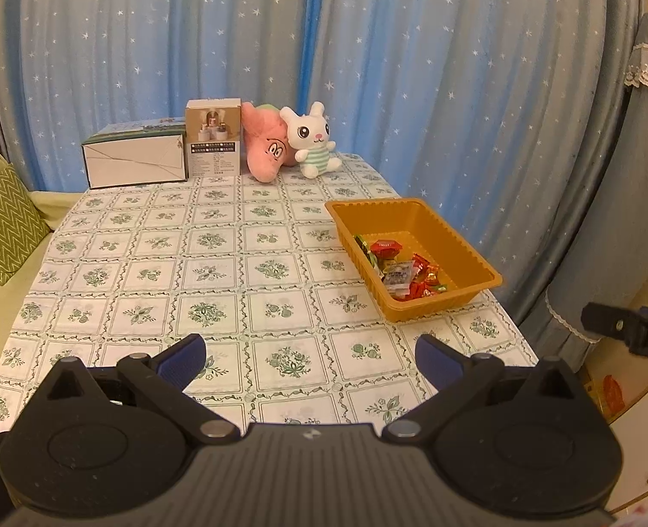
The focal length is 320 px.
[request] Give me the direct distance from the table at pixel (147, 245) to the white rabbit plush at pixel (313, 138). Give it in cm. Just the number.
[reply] 46.2
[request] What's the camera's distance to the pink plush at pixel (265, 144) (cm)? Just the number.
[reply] 75.5
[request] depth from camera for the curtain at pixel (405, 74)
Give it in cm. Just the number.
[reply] 88.5
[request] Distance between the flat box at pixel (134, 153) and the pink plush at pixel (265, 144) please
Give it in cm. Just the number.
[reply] 33.2
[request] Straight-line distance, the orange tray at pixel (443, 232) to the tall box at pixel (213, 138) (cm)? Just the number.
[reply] 56.4
